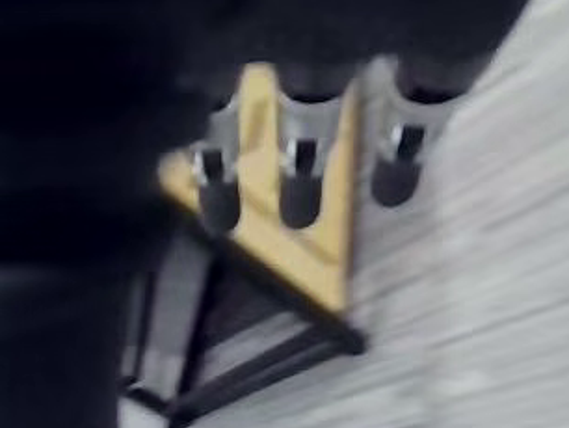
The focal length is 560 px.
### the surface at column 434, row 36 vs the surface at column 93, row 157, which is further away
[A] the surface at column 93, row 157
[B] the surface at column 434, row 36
B

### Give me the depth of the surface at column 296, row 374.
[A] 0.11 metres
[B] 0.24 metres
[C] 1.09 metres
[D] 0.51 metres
C

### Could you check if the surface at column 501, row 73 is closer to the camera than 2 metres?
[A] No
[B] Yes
B

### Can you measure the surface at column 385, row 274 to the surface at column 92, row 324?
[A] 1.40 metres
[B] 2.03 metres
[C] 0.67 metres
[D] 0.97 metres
D

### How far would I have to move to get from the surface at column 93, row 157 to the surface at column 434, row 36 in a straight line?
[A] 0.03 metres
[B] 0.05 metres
B

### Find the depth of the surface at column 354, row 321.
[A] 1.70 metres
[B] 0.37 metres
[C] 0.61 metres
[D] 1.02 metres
D

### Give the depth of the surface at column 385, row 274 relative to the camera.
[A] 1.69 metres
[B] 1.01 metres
B

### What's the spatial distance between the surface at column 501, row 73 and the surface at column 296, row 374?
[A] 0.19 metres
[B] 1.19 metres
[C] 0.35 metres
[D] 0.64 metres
D

